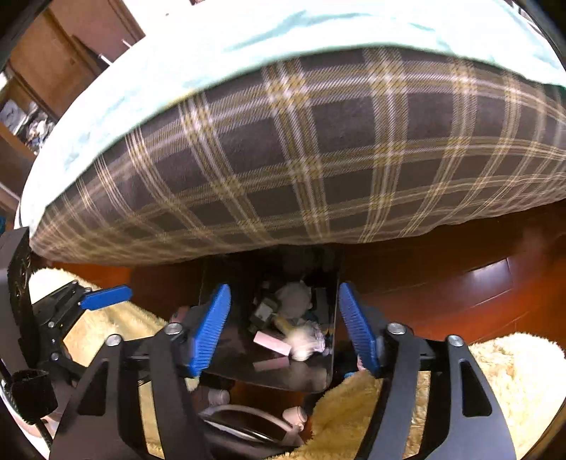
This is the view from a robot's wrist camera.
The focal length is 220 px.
The picture puts point (x=288, y=303) at a depth of 40.0 cm.
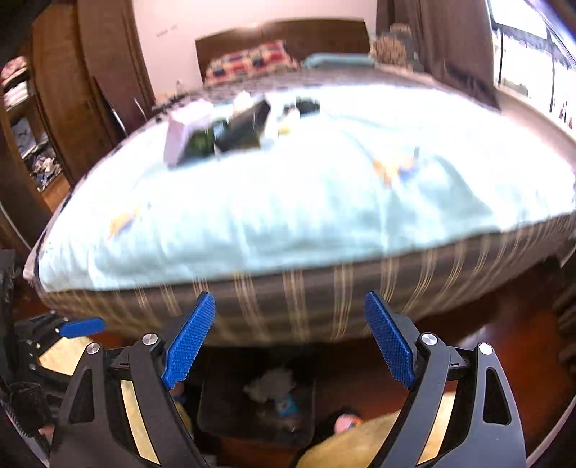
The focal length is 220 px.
The picture puts point (x=428, y=144) at a depth of 21.0 cm.
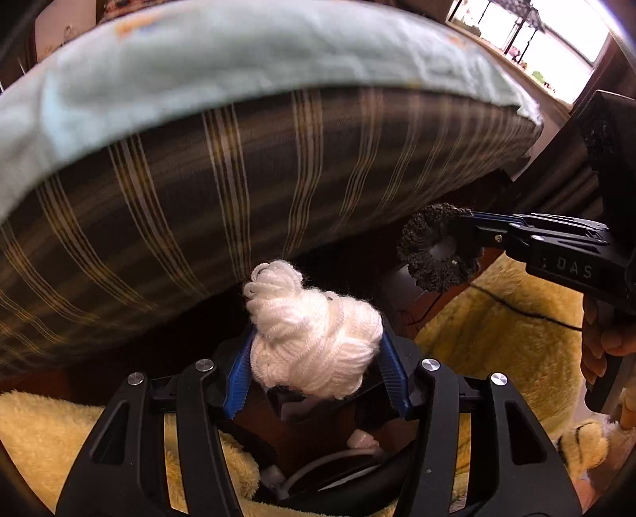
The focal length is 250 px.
The picture puts point (x=142, y=282) at a depth of 11.2 cm.
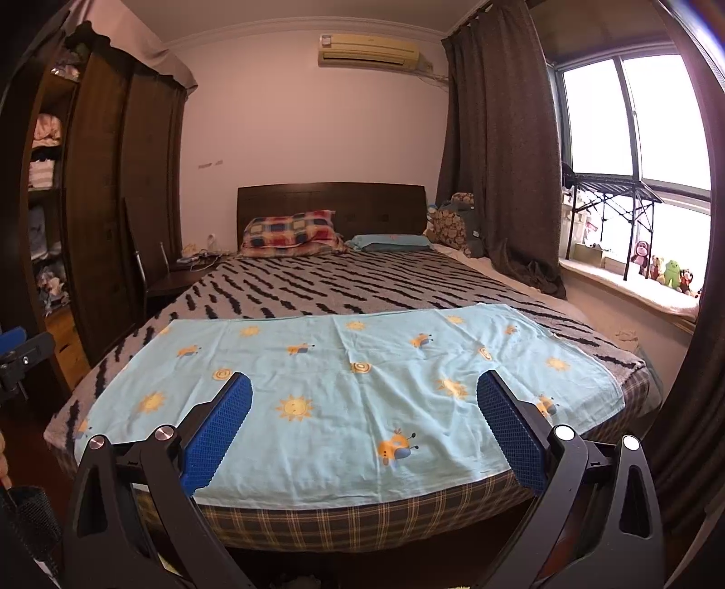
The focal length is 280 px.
The picture puts point (x=237, y=475) at a depth of 28.7 cm.
